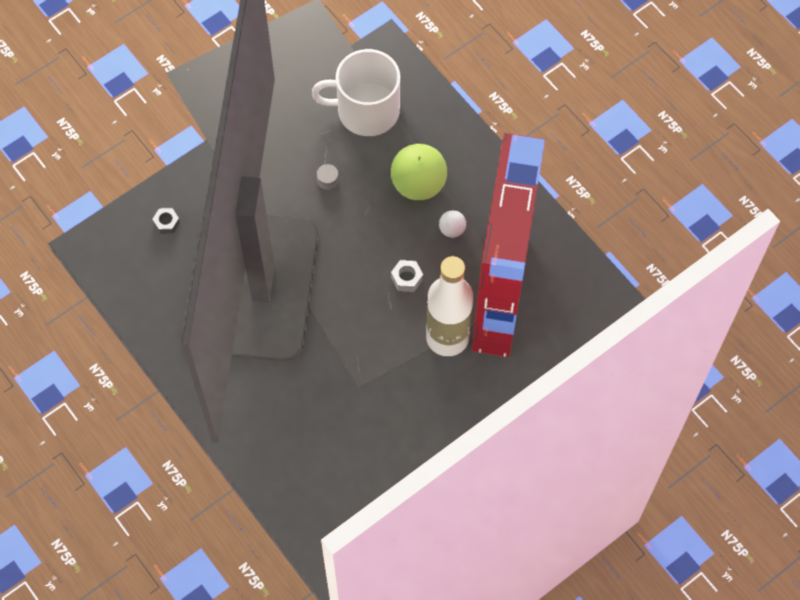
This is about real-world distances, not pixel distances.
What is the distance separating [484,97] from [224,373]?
4.611 ft

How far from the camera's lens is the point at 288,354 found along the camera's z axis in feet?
7.65

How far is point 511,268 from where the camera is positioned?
207.7 centimetres

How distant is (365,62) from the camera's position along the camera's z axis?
8.075ft

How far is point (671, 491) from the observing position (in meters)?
3.09

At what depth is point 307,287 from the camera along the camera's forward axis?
7.788 ft

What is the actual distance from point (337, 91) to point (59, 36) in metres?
1.24

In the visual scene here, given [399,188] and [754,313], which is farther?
[754,313]

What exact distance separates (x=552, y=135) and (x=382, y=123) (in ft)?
3.24

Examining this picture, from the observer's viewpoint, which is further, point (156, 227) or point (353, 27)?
point (353, 27)

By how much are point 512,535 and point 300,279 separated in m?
0.47

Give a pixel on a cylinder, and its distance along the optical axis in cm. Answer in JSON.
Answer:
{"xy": [327, 177], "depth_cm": 243.1}

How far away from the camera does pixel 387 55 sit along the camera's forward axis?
2.43 meters

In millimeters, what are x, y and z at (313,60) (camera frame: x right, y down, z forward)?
(-130, -361, 2535)

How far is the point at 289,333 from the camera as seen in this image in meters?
2.35

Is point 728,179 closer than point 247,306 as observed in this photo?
No

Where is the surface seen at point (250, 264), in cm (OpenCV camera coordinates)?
(-20.0, -4.8, 225.3)

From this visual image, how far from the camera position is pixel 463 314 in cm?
222.1

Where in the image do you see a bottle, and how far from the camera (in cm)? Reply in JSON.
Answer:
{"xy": [449, 310], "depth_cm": 220.7}
